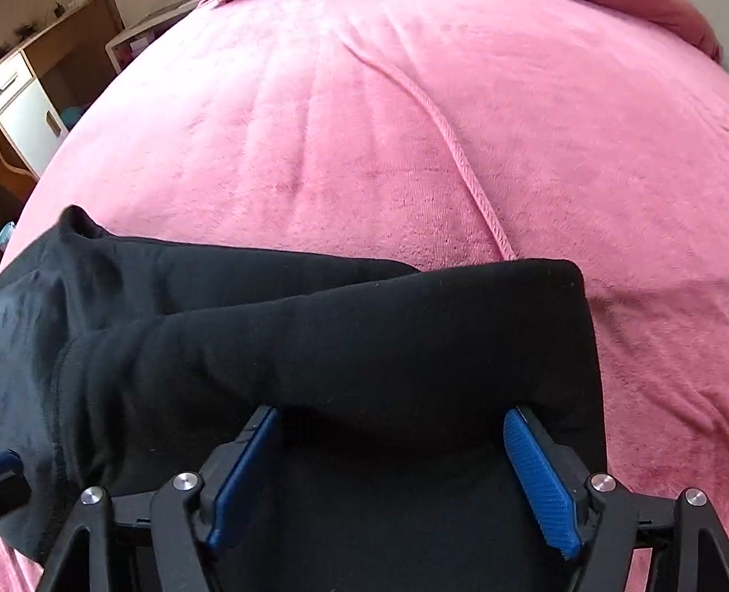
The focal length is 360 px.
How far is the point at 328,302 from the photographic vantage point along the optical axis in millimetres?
122

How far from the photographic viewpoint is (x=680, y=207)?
0.167m

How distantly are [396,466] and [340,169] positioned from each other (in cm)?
16.0

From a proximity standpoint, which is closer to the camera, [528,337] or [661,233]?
[528,337]

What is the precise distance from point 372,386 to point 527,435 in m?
0.052

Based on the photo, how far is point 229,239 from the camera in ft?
0.601

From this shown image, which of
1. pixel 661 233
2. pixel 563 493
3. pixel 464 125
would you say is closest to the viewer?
pixel 563 493

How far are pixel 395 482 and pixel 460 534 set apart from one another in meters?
0.031

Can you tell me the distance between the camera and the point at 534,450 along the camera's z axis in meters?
0.087

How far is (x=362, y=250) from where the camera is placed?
0.560 ft

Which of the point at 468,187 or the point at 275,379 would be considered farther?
the point at 468,187

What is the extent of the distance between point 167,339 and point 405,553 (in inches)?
4.82

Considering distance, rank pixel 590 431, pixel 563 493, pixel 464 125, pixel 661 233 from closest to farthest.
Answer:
pixel 563 493, pixel 590 431, pixel 661 233, pixel 464 125

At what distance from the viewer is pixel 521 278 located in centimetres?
11.1

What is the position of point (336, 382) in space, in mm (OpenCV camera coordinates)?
(-9, 28, 114)

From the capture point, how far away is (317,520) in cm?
11.1

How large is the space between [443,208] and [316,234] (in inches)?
2.63

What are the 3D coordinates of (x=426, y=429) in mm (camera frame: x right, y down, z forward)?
(21, 45, 115)

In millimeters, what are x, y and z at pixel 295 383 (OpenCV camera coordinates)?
(-23, 29, 117)

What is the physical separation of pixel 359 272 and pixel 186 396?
87 mm

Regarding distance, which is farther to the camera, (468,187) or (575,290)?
(468,187)

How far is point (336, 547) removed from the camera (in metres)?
0.105

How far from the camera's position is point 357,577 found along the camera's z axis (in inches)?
3.83
